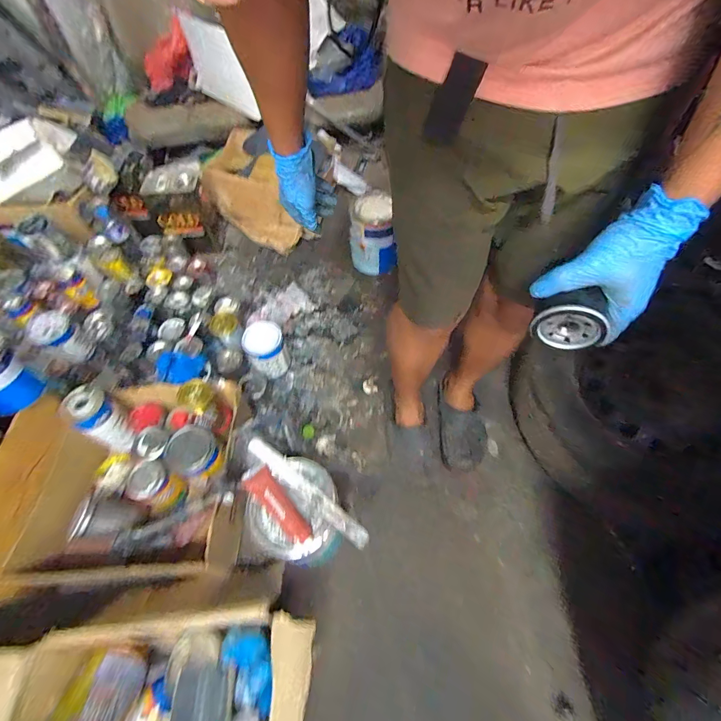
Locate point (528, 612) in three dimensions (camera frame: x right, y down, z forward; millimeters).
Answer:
(336, 506, 720)

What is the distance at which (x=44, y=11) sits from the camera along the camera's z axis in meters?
1.33

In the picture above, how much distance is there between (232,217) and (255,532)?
106.5cm

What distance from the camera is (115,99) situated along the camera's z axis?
145.6 cm

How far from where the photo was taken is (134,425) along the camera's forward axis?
2.757 feet

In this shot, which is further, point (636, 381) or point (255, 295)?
point (255, 295)

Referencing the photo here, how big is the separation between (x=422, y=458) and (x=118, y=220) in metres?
1.19

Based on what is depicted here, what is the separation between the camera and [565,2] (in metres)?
0.24

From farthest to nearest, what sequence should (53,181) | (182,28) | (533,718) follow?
(182,28)
(53,181)
(533,718)

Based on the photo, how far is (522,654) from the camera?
679 millimetres

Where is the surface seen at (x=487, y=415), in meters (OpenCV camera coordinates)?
(0.327, 0.142, 0.930)

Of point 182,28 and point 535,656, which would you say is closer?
point 535,656

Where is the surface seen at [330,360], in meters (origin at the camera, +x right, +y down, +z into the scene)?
(-0.087, 0.001, 1.052)

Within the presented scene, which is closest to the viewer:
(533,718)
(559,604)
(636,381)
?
(533,718)

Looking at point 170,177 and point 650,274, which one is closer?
point 650,274

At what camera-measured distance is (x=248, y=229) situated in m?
1.28

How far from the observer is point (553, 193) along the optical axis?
37.4cm

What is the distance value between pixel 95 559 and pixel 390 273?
103.2cm

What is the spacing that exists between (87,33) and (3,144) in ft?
2.44

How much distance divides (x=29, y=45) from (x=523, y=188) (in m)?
1.93

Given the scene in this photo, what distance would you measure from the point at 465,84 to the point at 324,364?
0.78 metres

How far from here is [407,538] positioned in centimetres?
80.0

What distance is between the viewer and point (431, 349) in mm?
601
